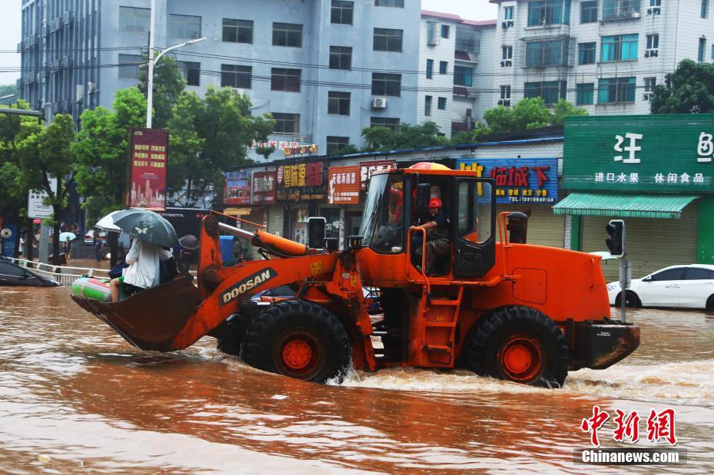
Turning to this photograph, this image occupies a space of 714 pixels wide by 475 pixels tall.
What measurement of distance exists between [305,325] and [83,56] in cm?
6226

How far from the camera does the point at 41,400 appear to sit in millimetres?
9352

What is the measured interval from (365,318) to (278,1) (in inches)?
2373

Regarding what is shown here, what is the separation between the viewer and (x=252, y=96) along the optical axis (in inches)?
2702

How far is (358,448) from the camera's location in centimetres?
790

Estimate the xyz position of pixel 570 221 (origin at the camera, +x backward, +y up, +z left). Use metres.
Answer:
(-34.09, 0.58, -7.67)

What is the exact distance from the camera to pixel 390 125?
232 ft

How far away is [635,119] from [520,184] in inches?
182

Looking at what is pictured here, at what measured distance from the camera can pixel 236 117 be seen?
54.4 m

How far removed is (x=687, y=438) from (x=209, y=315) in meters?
5.57

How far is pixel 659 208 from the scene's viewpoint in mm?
30859

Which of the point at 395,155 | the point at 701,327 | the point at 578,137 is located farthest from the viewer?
the point at 395,155

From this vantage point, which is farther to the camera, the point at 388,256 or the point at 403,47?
the point at 403,47

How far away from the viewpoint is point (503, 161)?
114 ft

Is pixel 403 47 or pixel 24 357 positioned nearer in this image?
pixel 24 357

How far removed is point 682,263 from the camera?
104 ft

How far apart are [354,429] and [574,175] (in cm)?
2619

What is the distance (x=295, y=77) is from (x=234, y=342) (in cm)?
5823

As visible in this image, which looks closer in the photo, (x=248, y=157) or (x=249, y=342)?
(x=249, y=342)

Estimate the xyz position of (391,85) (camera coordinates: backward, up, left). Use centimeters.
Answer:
(-7038, 1126, -253)

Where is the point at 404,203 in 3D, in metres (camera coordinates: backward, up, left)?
(-11.49, 0.41, -0.58)

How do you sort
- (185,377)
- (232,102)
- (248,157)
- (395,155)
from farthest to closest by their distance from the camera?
(248,157) → (232,102) → (395,155) → (185,377)

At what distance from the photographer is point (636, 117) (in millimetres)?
32250
